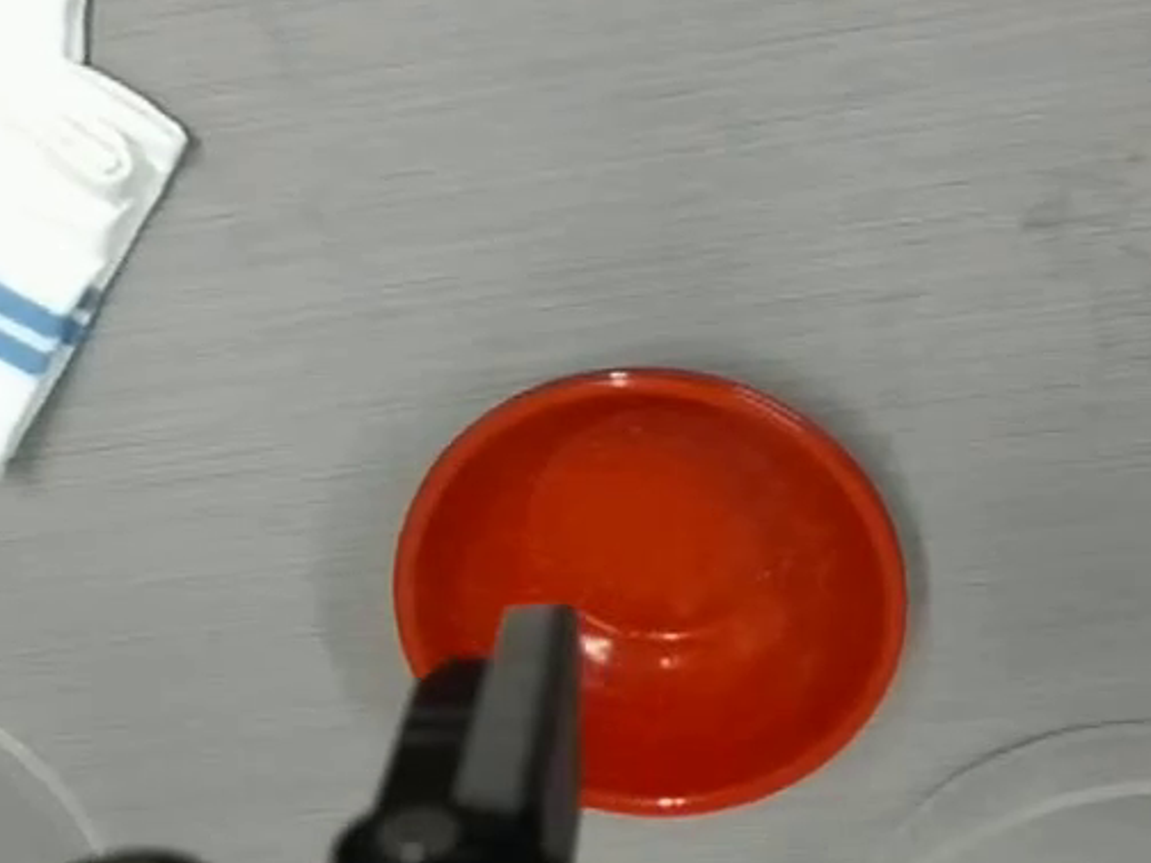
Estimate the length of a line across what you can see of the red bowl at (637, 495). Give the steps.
Actual size: about 16.5 cm
Edges: (462, 430), (855, 734)
Size in the image = sqrt((855 - 462)^2 + (734 - 430)^2) = 497 px
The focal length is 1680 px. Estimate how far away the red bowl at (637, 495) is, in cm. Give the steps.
Distance from the camera = focal length * actual size / size in the image = 1680 * 16.5 / 497 = 55.8 cm
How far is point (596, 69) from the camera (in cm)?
51.4
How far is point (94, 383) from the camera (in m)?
0.574
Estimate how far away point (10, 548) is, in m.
0.607
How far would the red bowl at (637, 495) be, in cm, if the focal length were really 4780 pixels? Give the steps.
Distance from the camera = focal length * actual size / size in the image = 4780 * 16.5 / 497 = 158.7 cm
